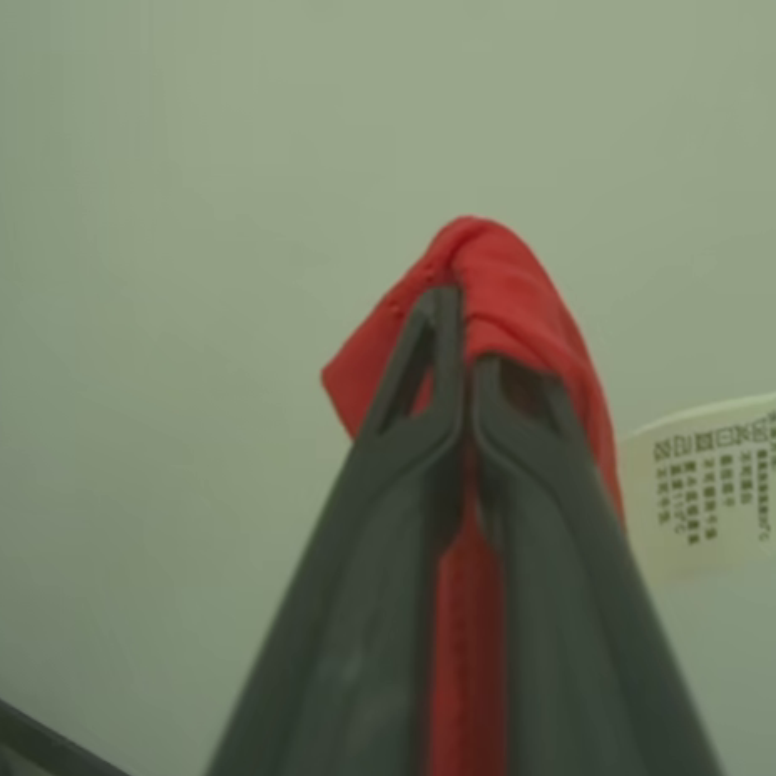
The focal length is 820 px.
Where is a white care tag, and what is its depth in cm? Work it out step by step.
Pixel: (708, 462)
Edge pixels: (693, 409), (726, 567)
Size in pixels = sqrt((726 - 693)**2 + (567 - 409)**2) = 161 px
Actual size ~ 9.9 cm
Distance from the camera = focal length * actual size / size in pixels = 820 * 9.9 / 161 = 50.4 cm
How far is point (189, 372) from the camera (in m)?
0.64
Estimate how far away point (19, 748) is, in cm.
81.6
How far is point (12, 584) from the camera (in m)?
0.79
